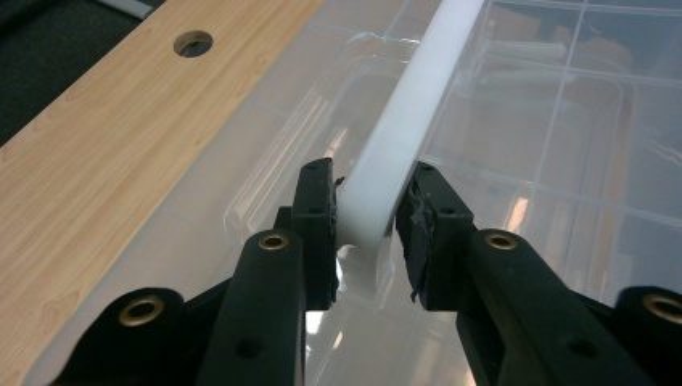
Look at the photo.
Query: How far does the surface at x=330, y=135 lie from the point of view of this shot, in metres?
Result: Around 0.38 m.
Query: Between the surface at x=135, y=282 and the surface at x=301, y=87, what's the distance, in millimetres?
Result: Close to 265 mm.
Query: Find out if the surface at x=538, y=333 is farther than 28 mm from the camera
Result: yep
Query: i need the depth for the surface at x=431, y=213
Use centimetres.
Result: About 8 cm from the camera.
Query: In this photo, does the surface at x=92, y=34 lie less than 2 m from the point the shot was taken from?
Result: yep
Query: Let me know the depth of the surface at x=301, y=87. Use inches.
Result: Estimated at 16 in.
